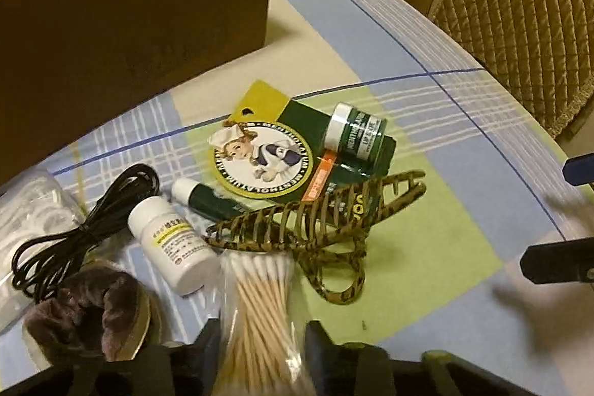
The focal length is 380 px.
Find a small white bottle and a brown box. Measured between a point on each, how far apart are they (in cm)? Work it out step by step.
Small white bottle: at (170, 241), depth: about 16.9 cm
Brown box: at (34, 64), depth: about 16.5 cm
Offset across the image: about 12.9 cm
Depth offset = 16.9 - 16.5 = 0.4 cm
Straight-line distance = sqrt(offset across the image^2 + depth offset^2) = sqrt(12.9^2 + 0.4^2) = 12.9 cm
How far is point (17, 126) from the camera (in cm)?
18.5
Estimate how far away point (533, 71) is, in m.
0.548
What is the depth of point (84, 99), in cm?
21.0
